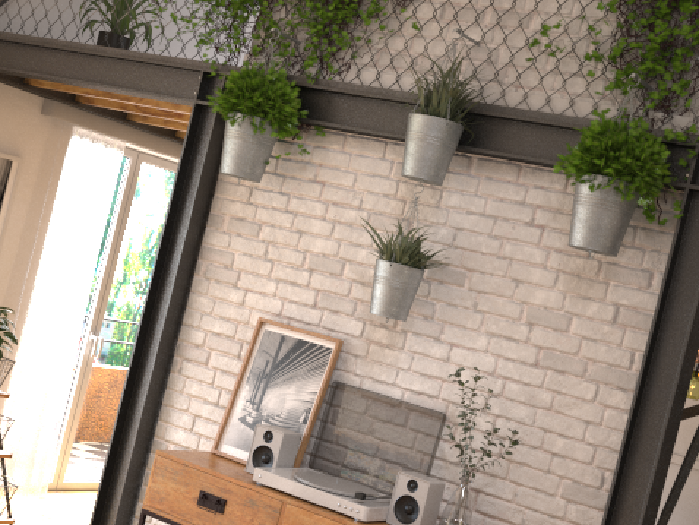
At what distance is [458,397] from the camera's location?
15.8 feet

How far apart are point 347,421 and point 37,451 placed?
331 cm

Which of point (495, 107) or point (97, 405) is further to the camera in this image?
point (97, 405)

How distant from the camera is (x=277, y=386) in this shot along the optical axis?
516 cm

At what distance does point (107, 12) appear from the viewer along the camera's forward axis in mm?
6666

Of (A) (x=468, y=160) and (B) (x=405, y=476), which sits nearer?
(B) (x=405, y=476)

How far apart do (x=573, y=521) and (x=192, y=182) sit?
2.21 meters

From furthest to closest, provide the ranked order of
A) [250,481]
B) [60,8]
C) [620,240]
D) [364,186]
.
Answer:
[60,8] > [364,186] > [250,481] > [620,240]

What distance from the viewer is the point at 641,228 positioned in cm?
453

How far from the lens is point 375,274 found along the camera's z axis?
189 inches

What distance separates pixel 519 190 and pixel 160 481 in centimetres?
175

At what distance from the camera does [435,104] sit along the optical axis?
4756 mm

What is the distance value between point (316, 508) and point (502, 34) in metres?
1.91

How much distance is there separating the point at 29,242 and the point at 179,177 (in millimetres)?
2111

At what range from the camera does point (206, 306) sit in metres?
5.51

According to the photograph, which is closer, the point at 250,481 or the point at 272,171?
the point at 250,481

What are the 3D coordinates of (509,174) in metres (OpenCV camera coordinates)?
(0.60, -0.33, 4.84)

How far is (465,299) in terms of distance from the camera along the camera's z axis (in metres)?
4.86

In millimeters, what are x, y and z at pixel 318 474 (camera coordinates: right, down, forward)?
(-118, 799, 4863)

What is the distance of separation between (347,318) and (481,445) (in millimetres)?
775

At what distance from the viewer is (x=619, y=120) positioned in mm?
4472

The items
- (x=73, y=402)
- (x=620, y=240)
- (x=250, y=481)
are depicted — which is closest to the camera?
(x=620, y=240)

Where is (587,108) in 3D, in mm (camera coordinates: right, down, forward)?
(860, -554, 4691)
